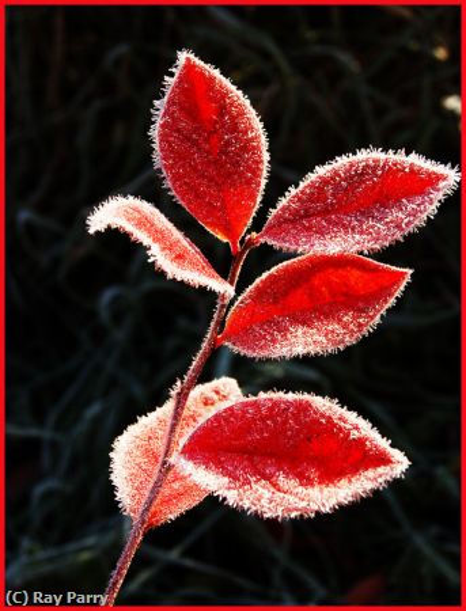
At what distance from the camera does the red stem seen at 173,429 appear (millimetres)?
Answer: 184 mm.
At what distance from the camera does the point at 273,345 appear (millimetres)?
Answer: 188 mm.
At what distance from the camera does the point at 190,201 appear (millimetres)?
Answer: 191 mm.
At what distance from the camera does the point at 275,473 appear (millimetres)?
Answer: 182 mm.
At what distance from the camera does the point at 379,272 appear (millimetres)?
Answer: 192 mm.
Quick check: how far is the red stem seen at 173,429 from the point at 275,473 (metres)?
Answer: 0.015 m.
